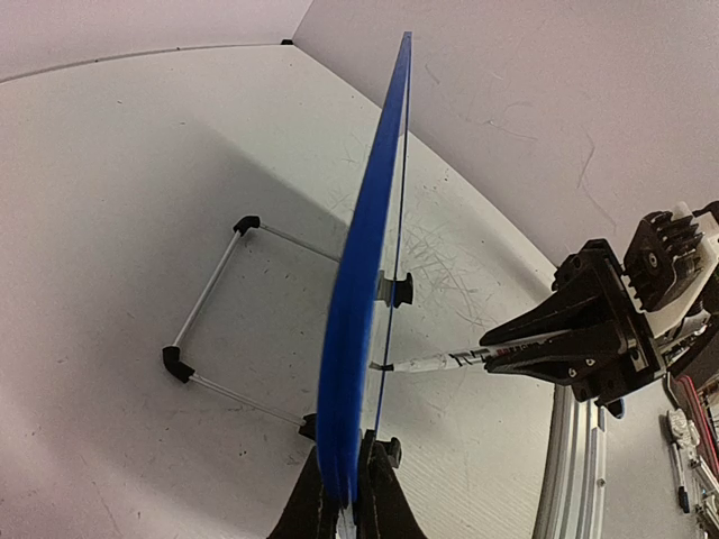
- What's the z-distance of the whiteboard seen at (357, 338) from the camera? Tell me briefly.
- I'd estimate 5.4 cm.
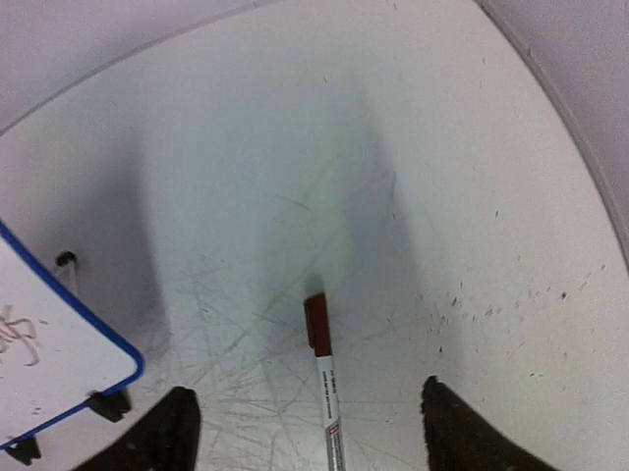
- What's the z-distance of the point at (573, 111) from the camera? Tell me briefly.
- I'd estimate 23.8 cm.
